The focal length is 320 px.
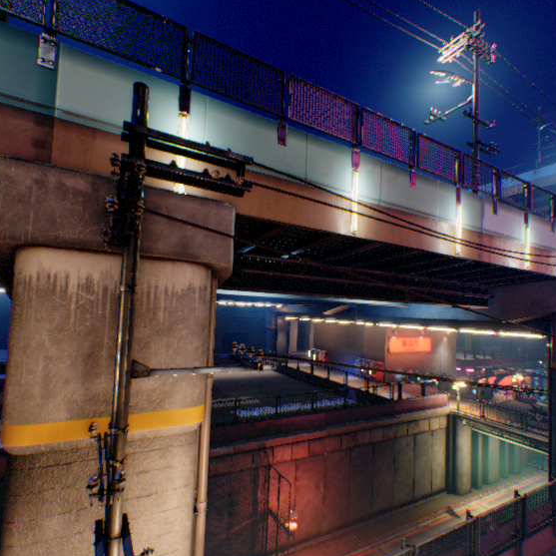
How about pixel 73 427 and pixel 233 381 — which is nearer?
pixel 73 427

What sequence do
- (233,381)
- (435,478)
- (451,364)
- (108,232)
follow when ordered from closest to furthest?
(108,232) < (435,478) < (233,381) < (451,364)

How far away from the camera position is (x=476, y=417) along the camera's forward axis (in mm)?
23027

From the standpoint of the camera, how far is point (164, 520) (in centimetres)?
566

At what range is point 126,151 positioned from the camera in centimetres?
650

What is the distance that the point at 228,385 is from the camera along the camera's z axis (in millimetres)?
28063

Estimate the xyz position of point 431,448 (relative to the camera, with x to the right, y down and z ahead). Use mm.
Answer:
(11368, 12719, 23574)

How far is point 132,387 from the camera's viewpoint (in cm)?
552

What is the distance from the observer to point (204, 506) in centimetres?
647

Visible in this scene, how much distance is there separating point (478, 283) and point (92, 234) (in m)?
20.0

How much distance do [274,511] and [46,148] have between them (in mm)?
18544

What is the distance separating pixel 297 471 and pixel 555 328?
15496 mm

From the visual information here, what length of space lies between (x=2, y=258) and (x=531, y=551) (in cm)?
1527

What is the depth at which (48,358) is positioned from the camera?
16.2 feet

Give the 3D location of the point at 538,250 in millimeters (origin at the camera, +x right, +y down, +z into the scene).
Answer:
(11921, -1232, 15291)

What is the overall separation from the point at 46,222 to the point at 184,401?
391 centimetres

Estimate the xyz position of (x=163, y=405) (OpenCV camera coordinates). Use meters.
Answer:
(-2.15, 2.40, 5.77)

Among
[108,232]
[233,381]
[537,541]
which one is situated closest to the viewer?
[108,232]

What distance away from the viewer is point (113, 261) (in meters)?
5.54

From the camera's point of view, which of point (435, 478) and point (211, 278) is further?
point (435, 478)

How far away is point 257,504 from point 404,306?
17572 mm

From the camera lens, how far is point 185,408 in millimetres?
5971

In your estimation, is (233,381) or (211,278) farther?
(233,381)
